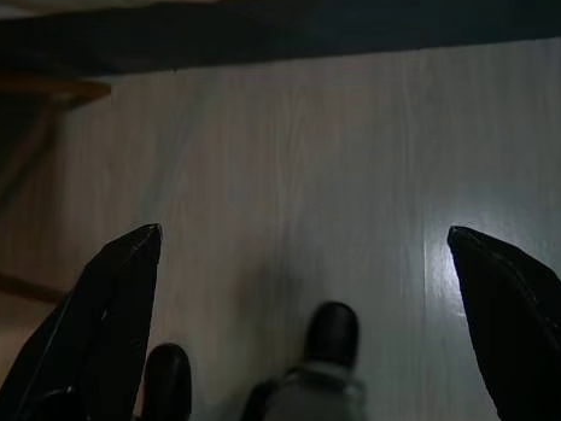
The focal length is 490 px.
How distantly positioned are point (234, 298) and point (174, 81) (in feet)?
1.13

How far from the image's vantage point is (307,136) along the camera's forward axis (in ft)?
2.28

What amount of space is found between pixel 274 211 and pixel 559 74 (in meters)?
0.42

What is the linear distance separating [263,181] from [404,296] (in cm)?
24.5

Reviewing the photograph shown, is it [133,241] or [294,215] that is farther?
[294,215]

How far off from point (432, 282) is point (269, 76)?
367 mm

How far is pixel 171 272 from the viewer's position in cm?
71.6

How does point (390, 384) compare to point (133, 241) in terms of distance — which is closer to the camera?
point (133, 241)

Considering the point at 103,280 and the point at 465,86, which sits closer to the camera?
the point at 103,280

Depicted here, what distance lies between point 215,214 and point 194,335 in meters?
0.17

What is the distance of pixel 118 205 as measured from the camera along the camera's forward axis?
0.75 metres

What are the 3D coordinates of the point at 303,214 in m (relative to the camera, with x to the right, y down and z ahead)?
(0.033, 0.003, 0.684)

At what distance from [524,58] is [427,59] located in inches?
4.86

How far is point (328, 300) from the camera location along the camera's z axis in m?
0.66

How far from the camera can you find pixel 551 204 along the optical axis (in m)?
0.63

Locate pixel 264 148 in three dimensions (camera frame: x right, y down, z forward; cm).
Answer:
(-2.1, -9.0, 70.6)

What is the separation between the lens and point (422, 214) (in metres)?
0.65

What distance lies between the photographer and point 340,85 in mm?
694

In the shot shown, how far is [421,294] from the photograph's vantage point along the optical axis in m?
0.64

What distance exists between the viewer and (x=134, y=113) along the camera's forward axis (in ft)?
2.50

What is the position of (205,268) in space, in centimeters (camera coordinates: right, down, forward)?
(-10.5, 8.1, 70.4)
